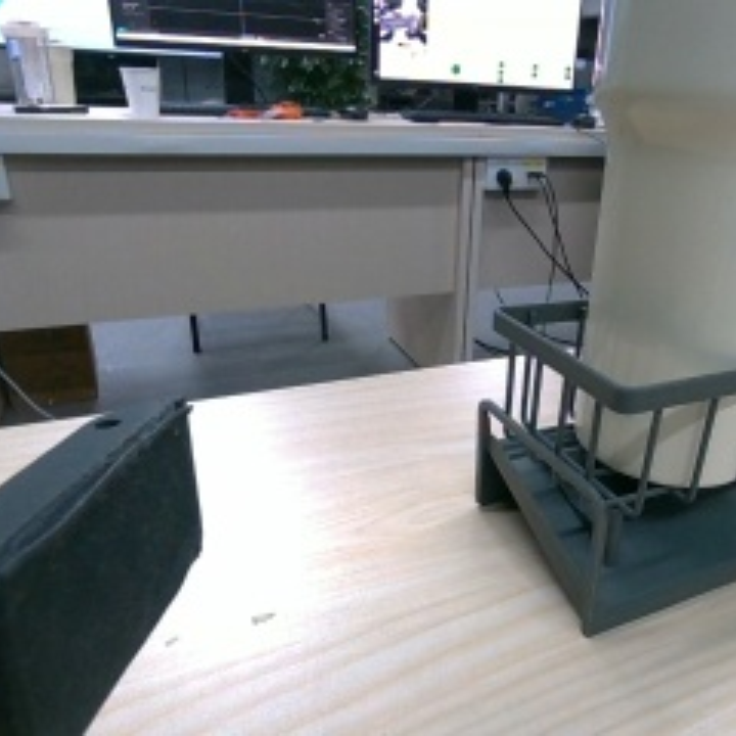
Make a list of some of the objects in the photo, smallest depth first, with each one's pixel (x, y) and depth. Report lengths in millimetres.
white paper cup: [142, 84]; 1351 mm
clear plastic bottle: [26, 41]; 1364 mm
black keyboard: [170, 108]; 1478 mm
white power outlet: [522, 173]; 1701 mm
green potted plant: [311, 81]; 1887 mm

